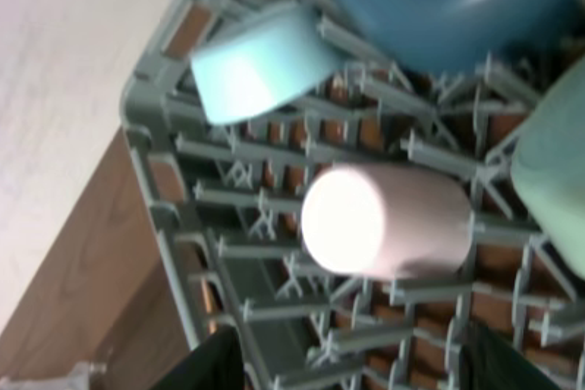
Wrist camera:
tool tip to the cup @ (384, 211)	0.146 m
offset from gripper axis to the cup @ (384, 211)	0.020 m to the right, 0.037 m down
